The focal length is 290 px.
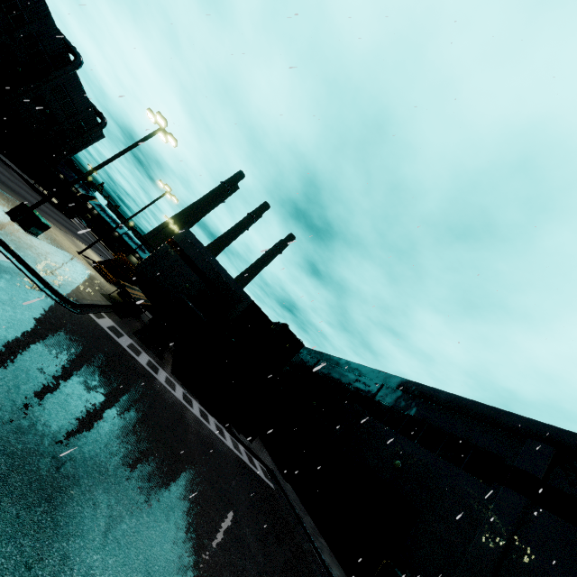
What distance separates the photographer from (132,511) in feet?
18.7

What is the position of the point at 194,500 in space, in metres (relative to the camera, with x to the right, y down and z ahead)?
(-2.63, 5.93, 8.06)

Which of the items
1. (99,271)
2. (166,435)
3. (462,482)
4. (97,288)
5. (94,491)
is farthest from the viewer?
(99,271)

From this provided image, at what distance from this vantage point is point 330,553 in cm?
1459

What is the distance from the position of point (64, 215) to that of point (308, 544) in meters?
61.3

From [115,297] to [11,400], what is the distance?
2054cm

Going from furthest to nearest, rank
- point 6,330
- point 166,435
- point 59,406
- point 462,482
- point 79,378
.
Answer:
point 462,482 → point 166,435 → point 79,378 → point 6,330 → point 59,406

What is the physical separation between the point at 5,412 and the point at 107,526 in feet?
8.76

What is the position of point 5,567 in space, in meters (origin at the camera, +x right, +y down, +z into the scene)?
(-3.22, 3.18, 3.28)

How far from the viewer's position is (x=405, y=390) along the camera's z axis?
2030 cm

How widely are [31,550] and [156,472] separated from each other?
4.26 metres

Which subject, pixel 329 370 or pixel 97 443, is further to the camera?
pixel 329 370

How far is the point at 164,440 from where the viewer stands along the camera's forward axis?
9.67 meters

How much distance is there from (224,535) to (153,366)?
1090 centimetres

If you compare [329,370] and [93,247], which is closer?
[329,370]

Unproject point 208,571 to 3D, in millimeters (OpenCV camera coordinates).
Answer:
(-1704, 6035, 6160)

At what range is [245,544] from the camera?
8484mm

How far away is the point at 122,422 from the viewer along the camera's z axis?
8.25m

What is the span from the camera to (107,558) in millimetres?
4430

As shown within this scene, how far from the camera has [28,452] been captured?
15.7 feet

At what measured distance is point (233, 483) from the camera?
11.9 m

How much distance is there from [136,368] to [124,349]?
1.59 m

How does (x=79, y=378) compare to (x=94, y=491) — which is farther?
(x=79, y=378)
